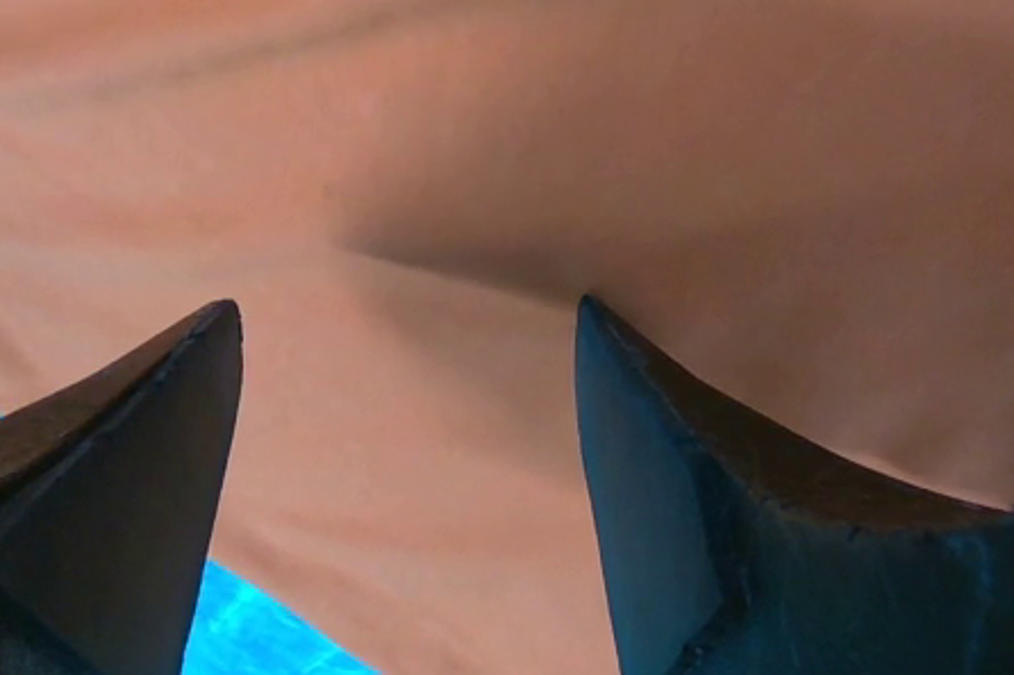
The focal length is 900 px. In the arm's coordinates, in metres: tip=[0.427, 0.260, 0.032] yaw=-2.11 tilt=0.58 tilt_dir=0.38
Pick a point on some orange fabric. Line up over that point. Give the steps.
Orange fabric: at (401, 12)
Going straight down, the gripper lands at: (440, 282)
Error right in the image ≈ -0.006 m
Error up in the image ≈ 0.049 m
Image right, in the arm's axes = (cos(yaw), sin(yaw)) = (cos(-2.11), sin(-2.11)) = (-0.513, -0.858)
Image up, in the arm's axes = (-sin(yaw), cos(yaw)) = (0.858, -0.513)
Move = error right × image right + error up × image up = -0.006 × (-0.513, -0.858) + 0.049 × (0.858, -0.513) = (0.045, -0.020) m
Goal = tip + move = (0.427, 0.260) + (0.045, -0.020) = (0.472, 0.240) m
Distance to move = √(0.045² + (-0.020)²) = 0.049 m
Lined up before moving (within 0.02 m)? 0.049 ≥ 0.02, so no
